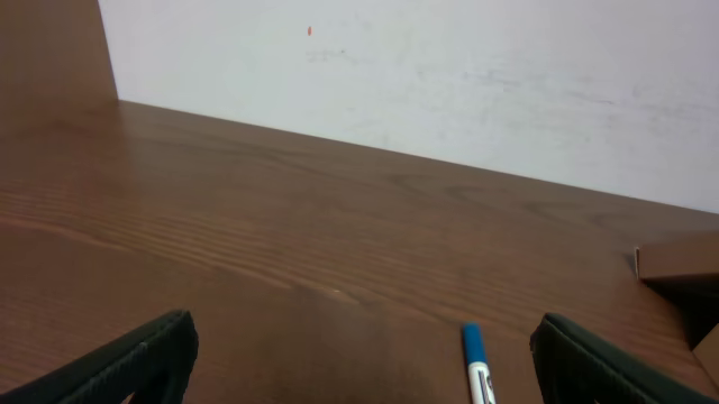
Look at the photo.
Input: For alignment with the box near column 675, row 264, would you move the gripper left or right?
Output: Right
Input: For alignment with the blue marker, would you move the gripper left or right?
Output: Right
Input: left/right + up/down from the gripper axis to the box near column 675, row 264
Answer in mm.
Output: Right: 326 mm and down: 150 mm
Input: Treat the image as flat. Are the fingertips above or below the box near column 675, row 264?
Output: Below
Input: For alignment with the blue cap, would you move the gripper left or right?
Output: Right
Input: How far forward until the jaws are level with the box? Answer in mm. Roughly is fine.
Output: 239 mm
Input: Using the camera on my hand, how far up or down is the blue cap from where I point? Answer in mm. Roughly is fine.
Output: Down: 154 mm
